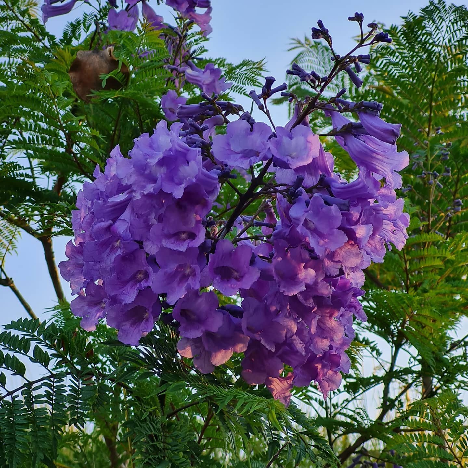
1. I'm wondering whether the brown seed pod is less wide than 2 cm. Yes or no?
no
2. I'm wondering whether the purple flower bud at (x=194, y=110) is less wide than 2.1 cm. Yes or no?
yes
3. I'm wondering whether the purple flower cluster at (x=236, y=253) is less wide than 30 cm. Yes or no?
yes
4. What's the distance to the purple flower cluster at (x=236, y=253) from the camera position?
Looks like 47.2 cm.
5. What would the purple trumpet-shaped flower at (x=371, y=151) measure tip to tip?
5.8 cm, roughly.
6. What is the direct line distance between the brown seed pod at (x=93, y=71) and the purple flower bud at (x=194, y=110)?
Somewhere around 25.5 cm.
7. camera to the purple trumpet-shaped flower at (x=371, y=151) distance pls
48.9 cm from the camera.
